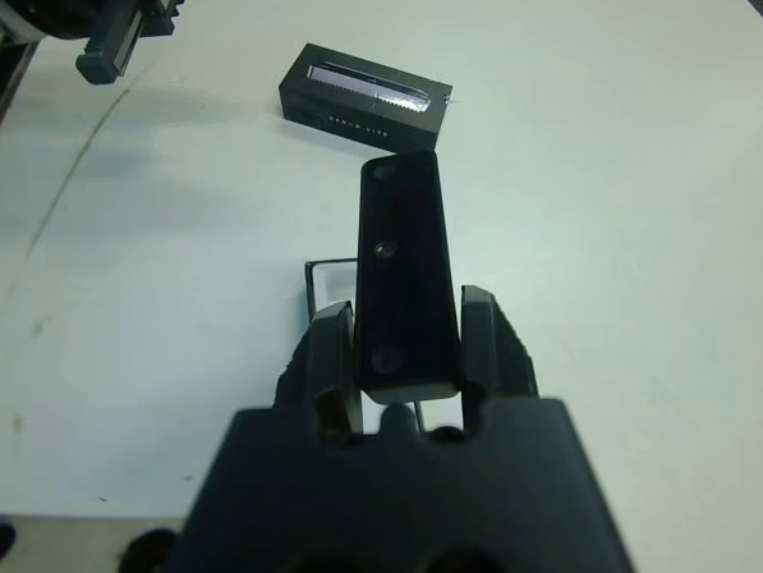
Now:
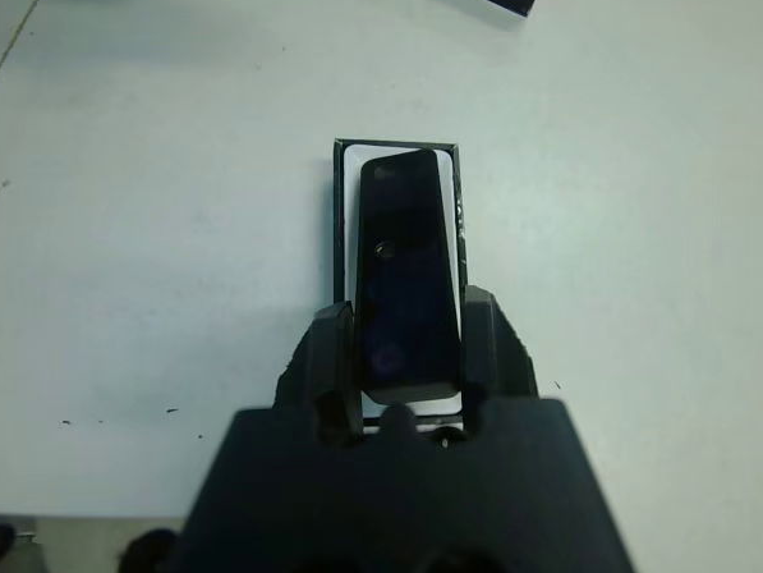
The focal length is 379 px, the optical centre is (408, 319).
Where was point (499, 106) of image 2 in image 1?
hidden
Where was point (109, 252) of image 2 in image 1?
[137, 361]
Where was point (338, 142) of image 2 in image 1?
[307, 263]
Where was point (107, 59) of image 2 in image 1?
[129, 221]
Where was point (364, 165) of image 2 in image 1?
[327, 276]
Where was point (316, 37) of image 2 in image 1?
[283, 193]
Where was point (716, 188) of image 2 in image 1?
[583, 258]
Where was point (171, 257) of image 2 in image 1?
[186, 359]
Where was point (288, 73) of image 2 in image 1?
[265, 219]
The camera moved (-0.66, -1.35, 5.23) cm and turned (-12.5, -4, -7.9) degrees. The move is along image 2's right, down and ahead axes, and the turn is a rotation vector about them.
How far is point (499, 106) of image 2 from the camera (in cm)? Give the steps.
In image 1: hidden, so can't triangulate
Estimated depth ≈ 17.7 cm
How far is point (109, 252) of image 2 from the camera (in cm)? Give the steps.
In image 1: (137, 361)
Lens distortion: small
Without the rotation = (137, 361) rotated by (12.5, 4, 7.9) degrees = (175, 244)
Shift in x = 175 − 109 = 66 px
Pixels from centre = 175 − 408 = -233 px
Depth = (focal length × move right − pixels from centre × move ahead) / shift = (379 × (-0.66) − (-233) × 5.23) / 66 = (-250.14 − (-1218.59)) / 66 = 968.45 / 66 = 14.7 cm
